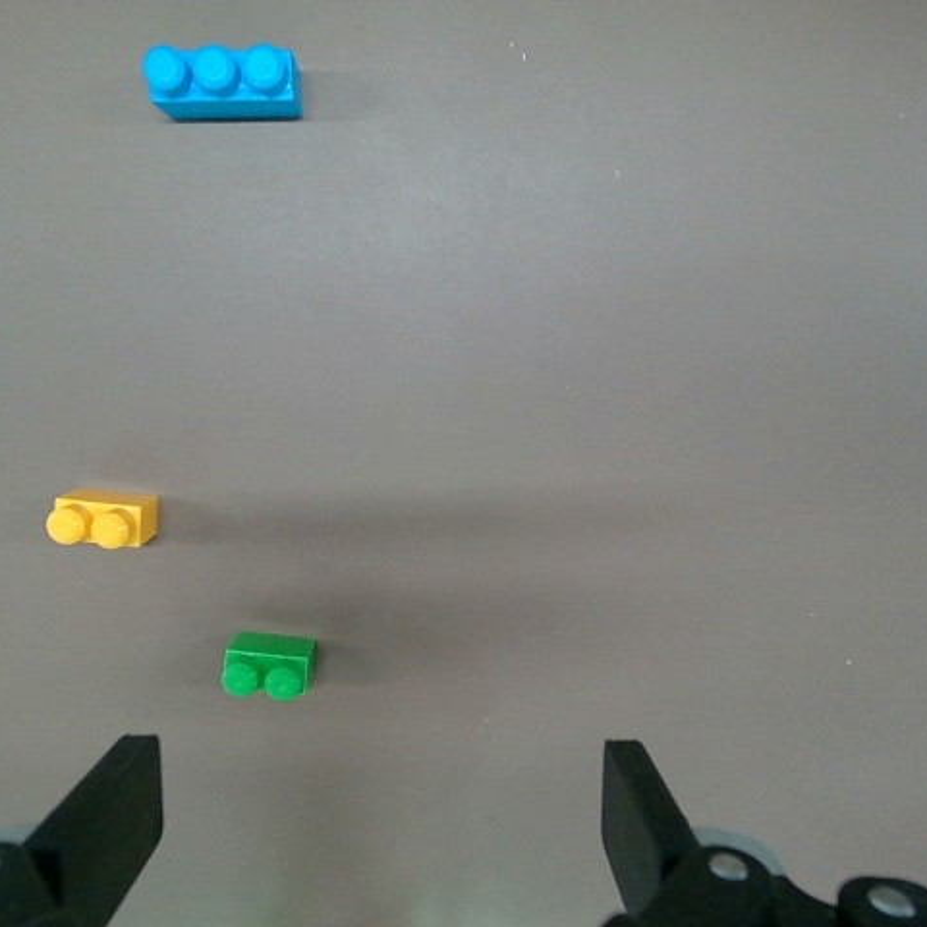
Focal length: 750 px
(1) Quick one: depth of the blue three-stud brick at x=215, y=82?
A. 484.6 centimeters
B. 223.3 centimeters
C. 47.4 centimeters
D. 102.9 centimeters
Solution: C
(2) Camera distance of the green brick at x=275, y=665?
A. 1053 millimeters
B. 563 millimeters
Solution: B
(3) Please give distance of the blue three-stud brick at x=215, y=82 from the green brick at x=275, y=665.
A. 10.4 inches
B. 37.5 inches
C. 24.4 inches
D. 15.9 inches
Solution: D
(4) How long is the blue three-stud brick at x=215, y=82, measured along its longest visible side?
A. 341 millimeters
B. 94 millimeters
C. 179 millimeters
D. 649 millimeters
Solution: B
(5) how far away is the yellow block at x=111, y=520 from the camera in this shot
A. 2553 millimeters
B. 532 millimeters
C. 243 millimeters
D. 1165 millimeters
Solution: B
